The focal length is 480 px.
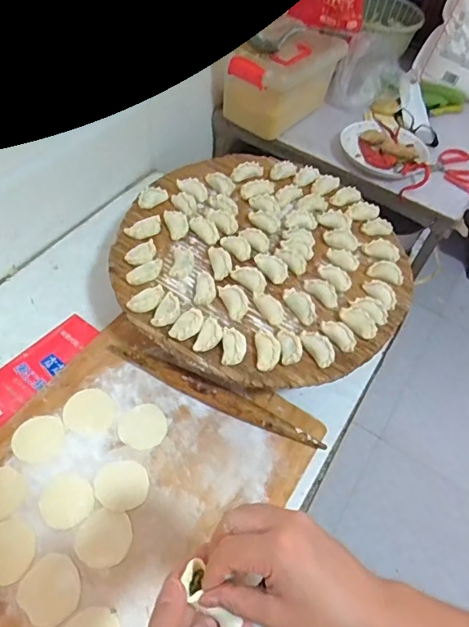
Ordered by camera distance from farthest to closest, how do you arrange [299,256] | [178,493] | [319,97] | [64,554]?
1. [319,97]
2. [299,256]
3. [178,493]
4. [64,554]

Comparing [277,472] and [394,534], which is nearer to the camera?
[277,472]

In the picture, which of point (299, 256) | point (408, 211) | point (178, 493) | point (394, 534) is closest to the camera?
point (178, 493)

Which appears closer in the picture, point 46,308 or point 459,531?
point 46,308

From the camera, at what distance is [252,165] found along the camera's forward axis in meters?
0.868

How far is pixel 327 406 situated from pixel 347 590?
1.556 ft

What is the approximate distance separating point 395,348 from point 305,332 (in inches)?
49.33

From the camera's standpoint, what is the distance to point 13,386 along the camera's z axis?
27.47 inches

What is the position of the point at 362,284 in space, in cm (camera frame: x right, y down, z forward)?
(19.6, -4.5, 73.1)

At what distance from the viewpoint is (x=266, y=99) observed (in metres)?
1.009

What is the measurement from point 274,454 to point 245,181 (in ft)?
1.556

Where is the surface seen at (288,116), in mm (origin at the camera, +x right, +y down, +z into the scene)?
(123, -445, 1077)

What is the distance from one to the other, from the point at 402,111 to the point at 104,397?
104.3 cm

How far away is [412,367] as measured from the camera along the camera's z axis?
1761 mm

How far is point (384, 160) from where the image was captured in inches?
41.43

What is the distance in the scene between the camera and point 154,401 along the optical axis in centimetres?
68.7

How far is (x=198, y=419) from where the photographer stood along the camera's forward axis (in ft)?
2.230

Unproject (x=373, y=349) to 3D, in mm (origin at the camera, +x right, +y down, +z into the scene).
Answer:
(197, 52, 674)

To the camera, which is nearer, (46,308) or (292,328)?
(292,328)

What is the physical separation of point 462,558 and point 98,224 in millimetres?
1274

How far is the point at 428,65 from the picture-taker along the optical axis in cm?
133.4

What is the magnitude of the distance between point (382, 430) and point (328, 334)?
39.80 inches

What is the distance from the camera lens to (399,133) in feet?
3.737
